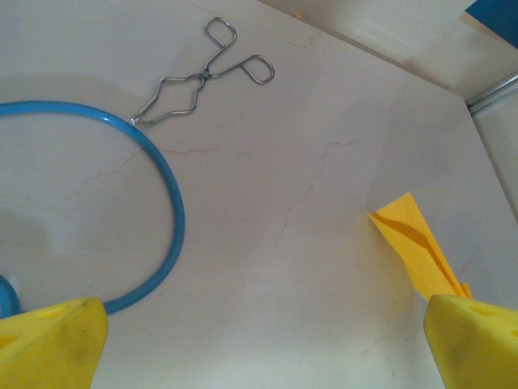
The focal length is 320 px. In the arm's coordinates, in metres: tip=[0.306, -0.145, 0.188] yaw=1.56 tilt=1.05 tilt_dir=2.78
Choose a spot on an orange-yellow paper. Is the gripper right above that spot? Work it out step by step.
Orange-yellow paper: at (400, 220)
Going straight down, the gripper lands at: (140, 345)
Offset right in the picture ≈ 0.247 m
Offset up in the picture ≈ 0.129 m
Picture right, in the arm's axes = (cos(yaw), sin(yaw)) = (cos(1.56), sin(1.56)) = (0.011, 1.000)
Picture up, in the arm's axes = (-sin(yaw), cos(yaw)) = (-1.000, 0.011)
Move = offset right × picture right + offset up × picture up = 0.247 × (0.011, 1.000) + 0.129 × (-1.000, 0.011) = (-0.126, 0.248) m
Target = tip + move = (0.306, -0.145) + (-0.126, 0.248) = (0.180, 0.103) m
Distance to move = √((-0.126)² + 0.248²) = 0.278 m
Lined up (within 0.02 m)? 0.278 ≥ 0.02, so no
